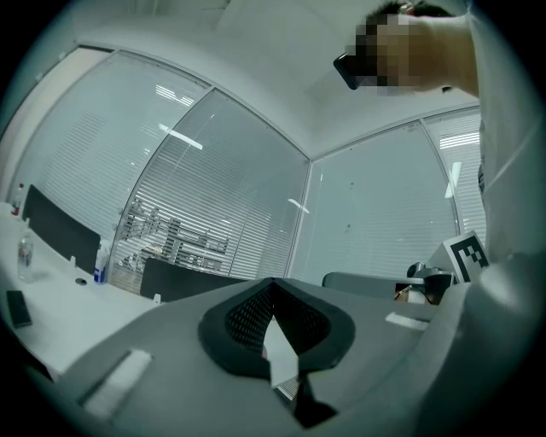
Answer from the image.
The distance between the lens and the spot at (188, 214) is 27in.
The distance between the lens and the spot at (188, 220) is 27in.
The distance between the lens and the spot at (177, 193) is 26in.
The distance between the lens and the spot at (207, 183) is 30in.
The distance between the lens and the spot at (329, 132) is 53in.
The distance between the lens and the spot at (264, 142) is 41in.
